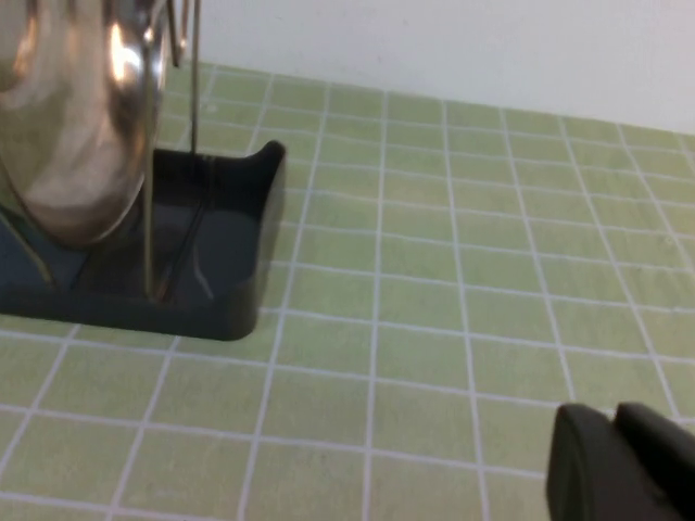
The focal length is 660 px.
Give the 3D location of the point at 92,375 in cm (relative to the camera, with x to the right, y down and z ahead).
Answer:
(-11.7, 4.7, 30.8)

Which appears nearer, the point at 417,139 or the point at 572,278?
the point at 572,278

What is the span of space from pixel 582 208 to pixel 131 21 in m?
0.317

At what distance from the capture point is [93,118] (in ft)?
1.049

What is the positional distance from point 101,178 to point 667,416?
0.307 m

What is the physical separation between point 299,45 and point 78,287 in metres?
0.300

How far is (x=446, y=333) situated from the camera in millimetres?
356

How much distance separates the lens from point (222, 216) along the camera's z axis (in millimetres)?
412

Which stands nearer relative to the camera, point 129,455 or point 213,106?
point 129,455

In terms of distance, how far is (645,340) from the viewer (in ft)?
1.215

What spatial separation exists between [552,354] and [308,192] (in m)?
0.188

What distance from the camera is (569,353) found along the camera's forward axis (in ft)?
1.167

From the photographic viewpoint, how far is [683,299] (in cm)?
40.1

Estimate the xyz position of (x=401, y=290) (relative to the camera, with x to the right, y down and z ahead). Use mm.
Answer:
(32, 9, 378)

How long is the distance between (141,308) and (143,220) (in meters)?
0.083

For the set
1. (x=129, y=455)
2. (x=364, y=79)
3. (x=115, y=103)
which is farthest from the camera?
(x=364, y=79)

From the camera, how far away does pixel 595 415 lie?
108mm

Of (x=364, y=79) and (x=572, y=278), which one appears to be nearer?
(x=572, y=278)

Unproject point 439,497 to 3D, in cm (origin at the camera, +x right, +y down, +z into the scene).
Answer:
(4.0, 9.5, 28.2)

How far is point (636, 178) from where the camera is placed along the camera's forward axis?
0.503 m

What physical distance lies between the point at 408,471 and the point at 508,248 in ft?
0.603

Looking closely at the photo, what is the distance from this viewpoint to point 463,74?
550 millimetres

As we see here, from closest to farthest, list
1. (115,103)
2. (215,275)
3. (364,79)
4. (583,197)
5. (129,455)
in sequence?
(129,455) < (115,103) < (215,275) < (583,197) < (364,79)
